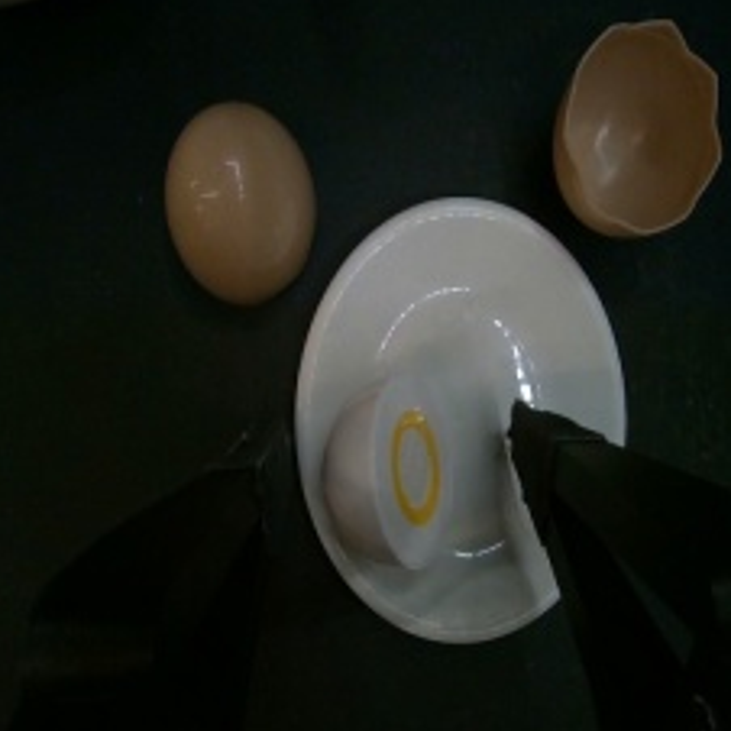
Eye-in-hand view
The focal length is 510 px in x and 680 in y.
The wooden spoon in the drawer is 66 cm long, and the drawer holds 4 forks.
Estimate depth: the spot at [580, 250]. 0.165 metres.
Find the distance between the small white plate at [545, 325] and the camera. 0.154 metres.
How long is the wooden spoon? The wooden spoon is 66 cm long.
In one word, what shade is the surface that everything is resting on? Dark
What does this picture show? A dark gripper is at a white plate holding a halved toy egg with a yellow ring on its cut face, with a whole brown egg and an empty brown eggshell half lying nearby on a dark surface.
